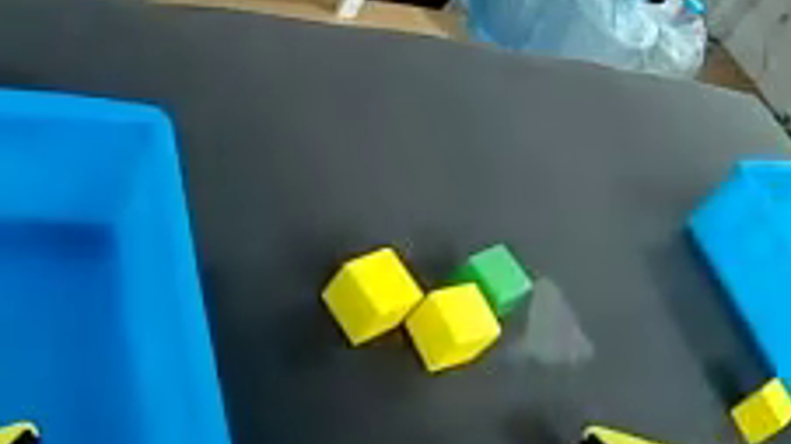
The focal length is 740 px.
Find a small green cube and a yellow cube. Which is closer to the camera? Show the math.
Small green cube: pixel (495, 267), depth ≈ 37.8 cm
Yellow cube: pixel (369, 295), depth ≈ 33.3 cm
Compare the depths: 33.3 < 37.8
Closer to the camera: yellow cube
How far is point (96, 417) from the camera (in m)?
0.270
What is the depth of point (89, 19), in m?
0.418
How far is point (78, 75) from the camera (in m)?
0.384
